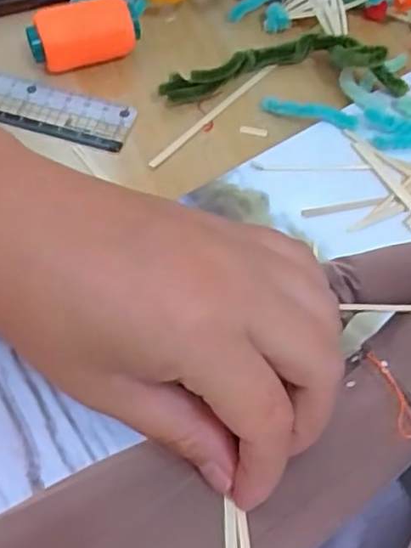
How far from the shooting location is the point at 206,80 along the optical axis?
0.310m

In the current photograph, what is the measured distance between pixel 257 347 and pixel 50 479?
9.2 cm

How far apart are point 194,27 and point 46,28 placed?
8.6cm

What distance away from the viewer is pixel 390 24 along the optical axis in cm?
34.6

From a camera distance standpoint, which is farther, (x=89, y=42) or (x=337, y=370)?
(x=89, y=42)

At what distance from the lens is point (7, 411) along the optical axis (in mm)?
234

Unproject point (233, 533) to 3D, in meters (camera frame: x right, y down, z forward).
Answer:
(0.010, 0.088, 0.221)

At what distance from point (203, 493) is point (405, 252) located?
13.3cm

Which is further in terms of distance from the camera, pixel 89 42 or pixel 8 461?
pixel 89 42

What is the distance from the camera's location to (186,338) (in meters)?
0.181

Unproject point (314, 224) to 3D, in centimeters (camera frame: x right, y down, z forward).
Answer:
(4.8, -2.2, 27.7)

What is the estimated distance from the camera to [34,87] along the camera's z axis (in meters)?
0.310

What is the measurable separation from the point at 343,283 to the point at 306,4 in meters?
0.160

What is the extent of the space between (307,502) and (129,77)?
219mm

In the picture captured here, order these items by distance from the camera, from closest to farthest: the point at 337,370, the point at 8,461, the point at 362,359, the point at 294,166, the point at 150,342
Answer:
the point at 150,342
the point at 337,370
the point at 8,461
the point at 362,359
the point at 294,166

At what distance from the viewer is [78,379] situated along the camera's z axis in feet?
0.656

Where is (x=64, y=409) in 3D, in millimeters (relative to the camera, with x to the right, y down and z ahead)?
(-52, 49, 234)

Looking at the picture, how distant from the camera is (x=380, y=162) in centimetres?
29.1

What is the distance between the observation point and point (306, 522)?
0.224 m

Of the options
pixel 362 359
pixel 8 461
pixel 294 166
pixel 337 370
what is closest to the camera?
pixel 337 370

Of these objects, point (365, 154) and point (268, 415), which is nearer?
point (268, 415)

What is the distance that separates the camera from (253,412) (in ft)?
0.620

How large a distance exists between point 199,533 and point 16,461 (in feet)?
0.225
